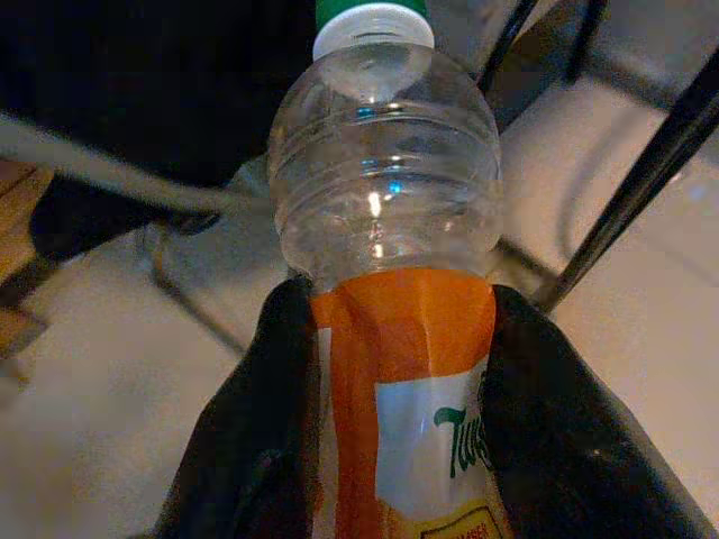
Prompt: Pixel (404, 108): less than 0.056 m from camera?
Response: no

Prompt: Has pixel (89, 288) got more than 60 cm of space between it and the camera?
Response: yes

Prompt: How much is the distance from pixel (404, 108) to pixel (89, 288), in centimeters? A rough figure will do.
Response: approximately 94 cm

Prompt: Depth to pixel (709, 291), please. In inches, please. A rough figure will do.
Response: approximately 25 in

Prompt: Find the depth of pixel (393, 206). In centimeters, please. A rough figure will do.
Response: approximately 9 cm

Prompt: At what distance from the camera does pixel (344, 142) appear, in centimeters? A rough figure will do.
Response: approximately 9 cm

